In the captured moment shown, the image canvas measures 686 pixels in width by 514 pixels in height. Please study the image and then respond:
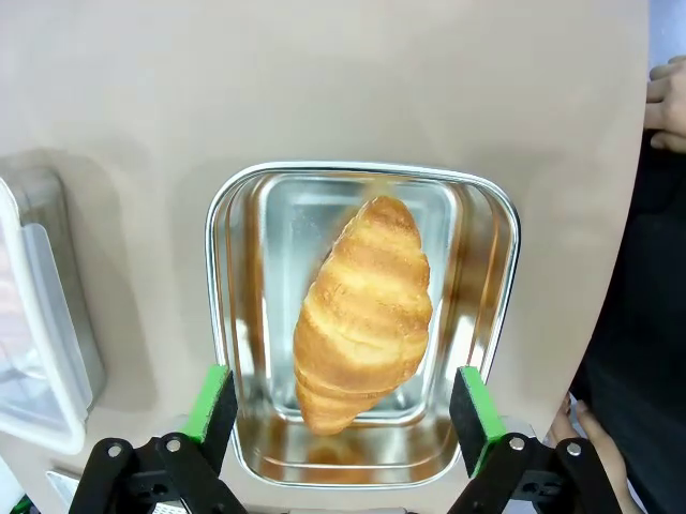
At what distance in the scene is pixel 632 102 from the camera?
17.3cm

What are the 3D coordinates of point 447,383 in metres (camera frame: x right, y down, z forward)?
(0.061, 0.071, 0.216)

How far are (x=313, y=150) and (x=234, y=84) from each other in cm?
5.3

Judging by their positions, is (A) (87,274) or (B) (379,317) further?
(A) (87,274)

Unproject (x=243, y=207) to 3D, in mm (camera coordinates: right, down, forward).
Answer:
(-46, -26, 172)

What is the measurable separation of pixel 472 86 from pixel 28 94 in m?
0.26

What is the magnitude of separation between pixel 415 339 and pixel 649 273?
0.689ft

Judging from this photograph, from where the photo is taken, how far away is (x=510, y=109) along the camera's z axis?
179 millimetres

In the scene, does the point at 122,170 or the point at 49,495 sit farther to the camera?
the point at 49,495

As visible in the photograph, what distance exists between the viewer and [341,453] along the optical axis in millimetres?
228

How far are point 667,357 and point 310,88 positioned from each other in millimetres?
305

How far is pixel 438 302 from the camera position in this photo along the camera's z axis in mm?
216

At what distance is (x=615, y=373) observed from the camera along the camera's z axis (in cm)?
27.0

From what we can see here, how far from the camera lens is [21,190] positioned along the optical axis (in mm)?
148

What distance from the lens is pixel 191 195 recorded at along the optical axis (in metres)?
0.20

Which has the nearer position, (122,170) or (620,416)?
(122,170)

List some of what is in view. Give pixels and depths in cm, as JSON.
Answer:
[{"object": "shiny rounded-rectangle metal container", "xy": [489, 269], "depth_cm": 16.9}]

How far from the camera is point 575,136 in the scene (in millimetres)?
183
